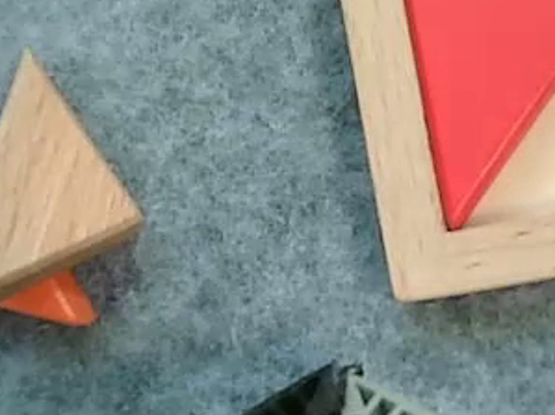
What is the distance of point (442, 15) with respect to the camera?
0.13m

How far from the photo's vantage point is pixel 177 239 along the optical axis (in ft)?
0.47

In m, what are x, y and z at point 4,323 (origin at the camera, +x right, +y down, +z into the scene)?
(-0.046, 0.020, 0.149)

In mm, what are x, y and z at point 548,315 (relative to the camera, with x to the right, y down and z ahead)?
(42, 17, 126)

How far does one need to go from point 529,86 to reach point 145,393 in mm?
79

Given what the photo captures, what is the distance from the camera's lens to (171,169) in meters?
0.14

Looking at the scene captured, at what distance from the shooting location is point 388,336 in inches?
5.20

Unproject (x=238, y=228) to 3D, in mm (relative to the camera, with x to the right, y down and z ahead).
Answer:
(-6, 4, 141)

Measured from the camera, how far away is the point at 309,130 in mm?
140

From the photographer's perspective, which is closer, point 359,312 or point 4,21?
point 359,312

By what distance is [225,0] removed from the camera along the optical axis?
0.15 metres

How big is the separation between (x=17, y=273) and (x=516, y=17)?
0.272 feet

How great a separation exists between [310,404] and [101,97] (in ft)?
0.21

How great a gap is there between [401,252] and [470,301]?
0.01 m

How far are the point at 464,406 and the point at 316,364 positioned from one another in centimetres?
2.5

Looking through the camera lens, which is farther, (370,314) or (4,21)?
(4,21)

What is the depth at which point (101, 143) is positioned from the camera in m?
0.15

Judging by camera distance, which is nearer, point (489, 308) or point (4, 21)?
point (489, 308)

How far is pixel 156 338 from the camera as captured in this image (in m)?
0.14

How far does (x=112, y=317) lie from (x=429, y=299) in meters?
0.06

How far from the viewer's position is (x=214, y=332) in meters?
0.14
